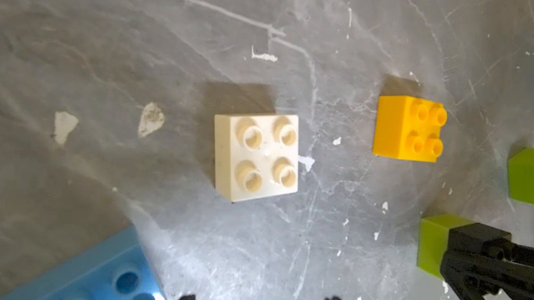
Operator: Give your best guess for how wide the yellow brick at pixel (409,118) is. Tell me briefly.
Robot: Edge to edge, the yellow brick at pixel (409,118) spans 1.4 inches.
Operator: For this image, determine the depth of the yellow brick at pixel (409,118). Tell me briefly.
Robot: The camera is separated from the yellow brick at pixel (409,118) by 6.5 inches.
